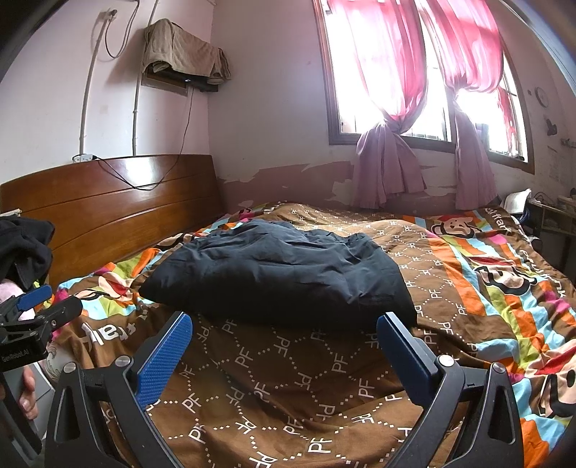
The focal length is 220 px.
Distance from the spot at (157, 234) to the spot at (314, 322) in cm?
100.2
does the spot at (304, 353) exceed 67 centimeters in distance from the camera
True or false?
False.
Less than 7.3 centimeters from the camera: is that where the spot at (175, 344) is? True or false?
False.
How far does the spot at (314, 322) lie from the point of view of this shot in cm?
34.3
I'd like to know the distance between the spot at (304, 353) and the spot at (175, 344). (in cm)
29.1
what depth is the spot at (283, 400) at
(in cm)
27.2
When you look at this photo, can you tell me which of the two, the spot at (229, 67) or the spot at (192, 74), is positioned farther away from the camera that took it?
spot at (229, 67)
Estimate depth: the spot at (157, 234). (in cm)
102.2
